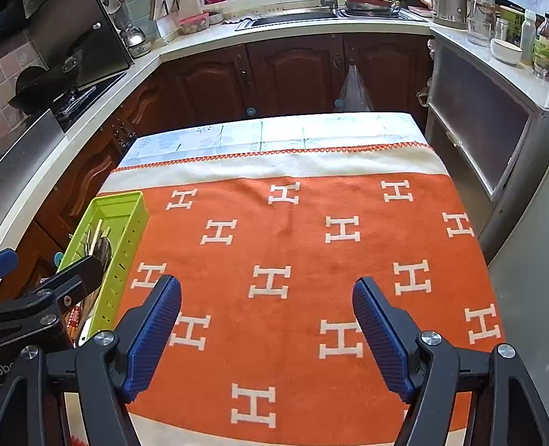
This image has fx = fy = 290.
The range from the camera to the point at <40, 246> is forty-five centimetres.
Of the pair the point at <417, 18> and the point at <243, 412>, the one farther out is the point at <417, 18>.
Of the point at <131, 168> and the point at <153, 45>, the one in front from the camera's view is the point at <131, 168>.
